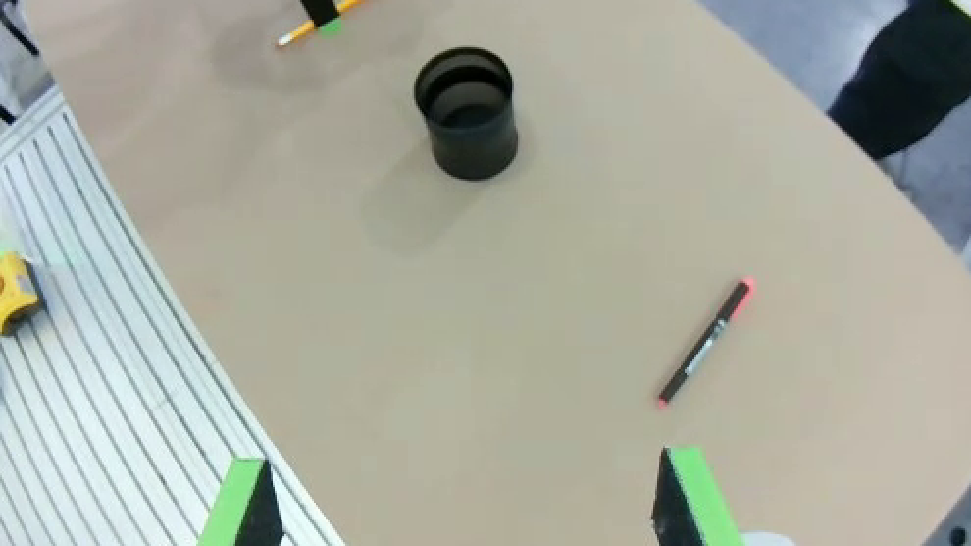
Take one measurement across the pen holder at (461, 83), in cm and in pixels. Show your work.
Physical size: about 11.8 cm
Edge pixels: (460, 47), (471, 179)
Size in pixels = sqrt((471 - 460)^2 + (179 - 47)^2) = 132 px
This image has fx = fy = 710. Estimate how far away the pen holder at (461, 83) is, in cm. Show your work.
Depth = focal length * physical size / size in pixels = 710 * 11.8 / 132 = 63.5 cm
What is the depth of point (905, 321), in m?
0.563
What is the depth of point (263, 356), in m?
0.627
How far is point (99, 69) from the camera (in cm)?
75.9
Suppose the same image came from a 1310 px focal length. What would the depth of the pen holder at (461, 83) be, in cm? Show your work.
Depth = focal length * physical size / size in pixels = 1310 * 11.8 / 132 = 117.1 cm
